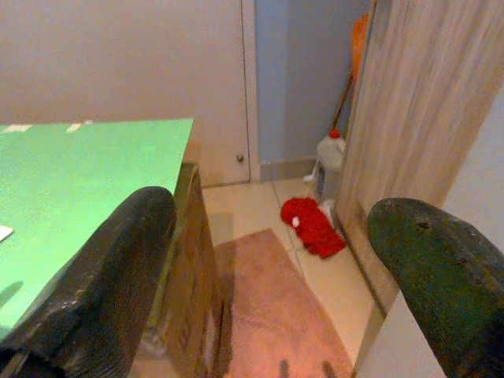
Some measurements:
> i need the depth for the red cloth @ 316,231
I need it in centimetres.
around 100.2 centimetres
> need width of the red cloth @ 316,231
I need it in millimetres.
around 110 millimetres
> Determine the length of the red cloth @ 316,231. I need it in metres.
around 0.242 metres
